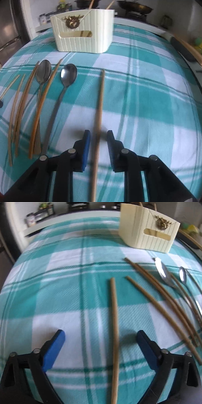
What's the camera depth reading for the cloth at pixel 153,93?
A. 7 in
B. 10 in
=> A. 7 in
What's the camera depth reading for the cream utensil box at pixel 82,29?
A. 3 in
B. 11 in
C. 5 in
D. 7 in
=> D. 7 in
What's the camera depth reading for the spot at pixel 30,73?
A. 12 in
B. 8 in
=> B. 8 in
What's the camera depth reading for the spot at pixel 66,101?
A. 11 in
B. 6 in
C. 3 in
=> B. 6 in
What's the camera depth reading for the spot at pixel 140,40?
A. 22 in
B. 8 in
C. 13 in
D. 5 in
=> C. 13 in
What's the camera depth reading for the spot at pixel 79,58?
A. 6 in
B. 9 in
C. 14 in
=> B. 9 in
